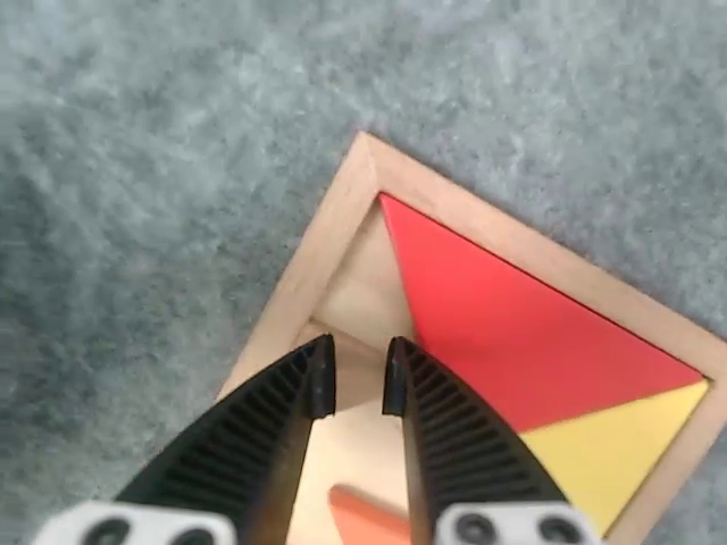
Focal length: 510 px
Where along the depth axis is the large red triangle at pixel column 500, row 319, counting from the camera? 5.1 inches
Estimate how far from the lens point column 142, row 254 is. 4.9 inches
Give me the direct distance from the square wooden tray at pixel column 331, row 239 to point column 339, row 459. 2.3 inches
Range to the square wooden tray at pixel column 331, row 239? 5.0 inches
